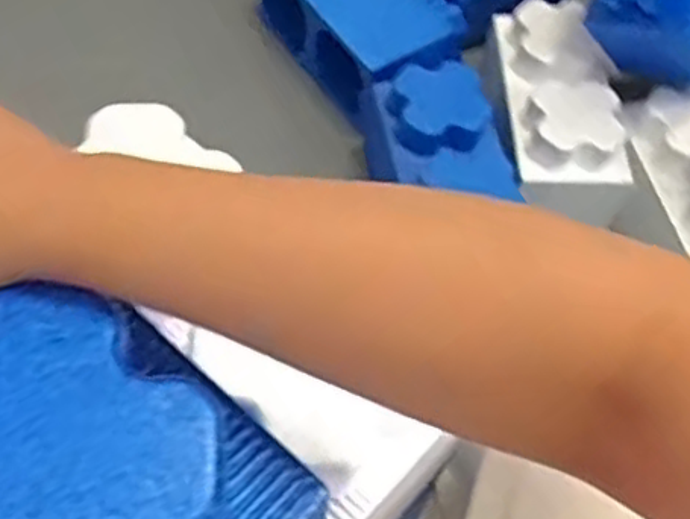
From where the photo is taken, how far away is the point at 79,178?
33.3 centimetres

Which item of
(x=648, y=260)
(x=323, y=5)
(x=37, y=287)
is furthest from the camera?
(x=323, y=5)

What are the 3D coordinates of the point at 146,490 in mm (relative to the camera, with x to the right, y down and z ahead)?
(-65, 75, 304)

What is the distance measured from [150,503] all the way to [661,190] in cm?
101.6

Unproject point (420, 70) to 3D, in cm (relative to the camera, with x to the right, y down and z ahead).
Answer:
(10.2, -25.3, 122.4)

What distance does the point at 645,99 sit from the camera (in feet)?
4.013

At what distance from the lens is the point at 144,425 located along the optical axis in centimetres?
31.4

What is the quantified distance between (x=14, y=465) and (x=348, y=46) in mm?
1050

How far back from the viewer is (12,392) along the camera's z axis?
1.039 feet

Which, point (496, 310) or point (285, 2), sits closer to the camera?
point (496, 310)

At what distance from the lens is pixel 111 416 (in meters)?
0.315

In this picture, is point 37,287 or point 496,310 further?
point 37,287

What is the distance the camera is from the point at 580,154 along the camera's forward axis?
3.862 feet

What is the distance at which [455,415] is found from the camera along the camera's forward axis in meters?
0.316

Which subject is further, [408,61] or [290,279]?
[408,61]

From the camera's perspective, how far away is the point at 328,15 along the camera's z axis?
4.275ft

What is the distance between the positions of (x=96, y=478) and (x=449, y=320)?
12.7cm

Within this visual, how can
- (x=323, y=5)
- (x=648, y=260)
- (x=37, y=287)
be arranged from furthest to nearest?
(x=323, y=5) > (x=37, y=287) > (x=648, y=260)

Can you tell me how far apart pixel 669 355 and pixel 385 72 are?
1.013 meters

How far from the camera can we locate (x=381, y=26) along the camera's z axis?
1295mm

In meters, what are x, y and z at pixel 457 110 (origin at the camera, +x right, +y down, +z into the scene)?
(0.145, -0.192, 1.177)

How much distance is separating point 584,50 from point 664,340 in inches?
40.29

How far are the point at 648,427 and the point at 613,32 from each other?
3.306ft
